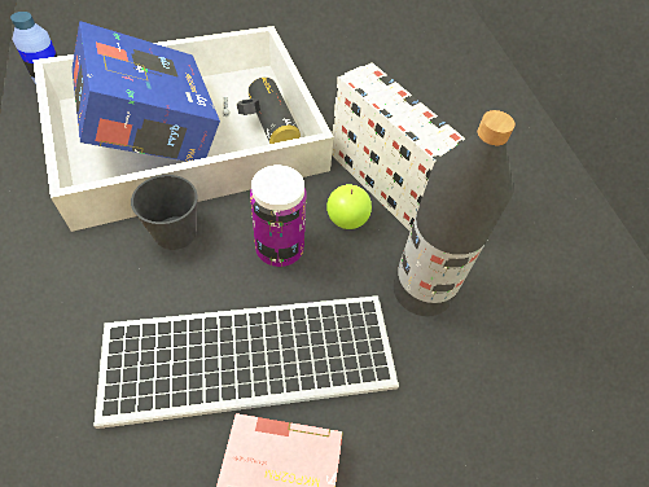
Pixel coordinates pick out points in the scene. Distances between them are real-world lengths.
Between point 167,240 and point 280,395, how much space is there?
0.878 feet

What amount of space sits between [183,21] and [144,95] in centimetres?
43.4

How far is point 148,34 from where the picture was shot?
1013 mm

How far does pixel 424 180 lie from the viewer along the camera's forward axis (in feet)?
2.235

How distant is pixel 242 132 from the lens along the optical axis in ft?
2.847

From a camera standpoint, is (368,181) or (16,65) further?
(16,65)

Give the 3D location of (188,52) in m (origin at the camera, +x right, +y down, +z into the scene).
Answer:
(-0.238, -0.335, 0.897)

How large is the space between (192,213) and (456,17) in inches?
31.63

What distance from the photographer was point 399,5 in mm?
1138

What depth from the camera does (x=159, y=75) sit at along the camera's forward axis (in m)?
0.755

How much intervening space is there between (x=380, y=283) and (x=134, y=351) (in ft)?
1.106

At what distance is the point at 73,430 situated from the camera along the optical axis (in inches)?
22.69

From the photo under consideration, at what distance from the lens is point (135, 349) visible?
0.619m

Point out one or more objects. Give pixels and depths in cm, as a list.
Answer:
- jar (279,215): 61.8 cm
- cup (167,206): 73.8 cm
- can (273,112): 82.5 cm
- box (140,96): 68.7 cm

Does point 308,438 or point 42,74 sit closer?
point 308,438

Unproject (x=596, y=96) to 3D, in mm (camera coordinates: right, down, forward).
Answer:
(1217, -658, 2208)

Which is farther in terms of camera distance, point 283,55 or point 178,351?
point 283,55

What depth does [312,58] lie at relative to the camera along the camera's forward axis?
1004mm
